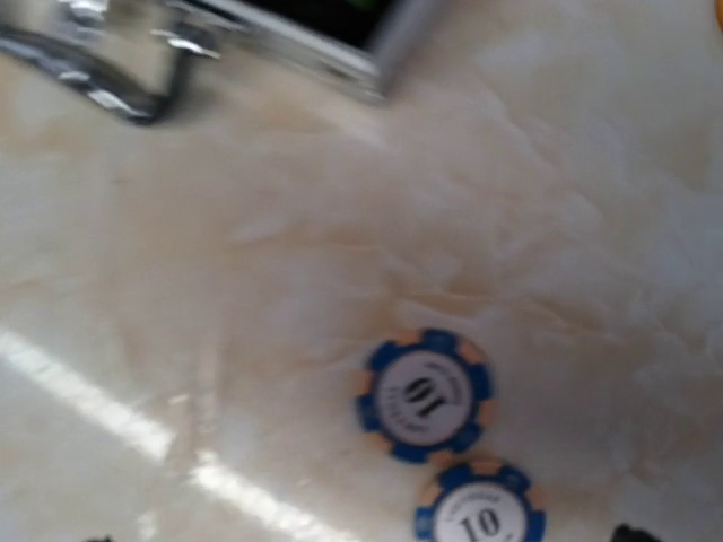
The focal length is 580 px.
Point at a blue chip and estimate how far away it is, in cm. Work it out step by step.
Location: (425, 400)
Endpoints: (358, 395), (493, 395)
Apparent size = 493 - 358 = 135 px
Actual size ≈ 4.0 cm
Depth = focal length * actual size / apparent size = 580 * 4.0 / 135 = 17.2 cm
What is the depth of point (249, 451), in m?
0.171
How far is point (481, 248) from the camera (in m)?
0.170
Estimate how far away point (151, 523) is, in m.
0.172
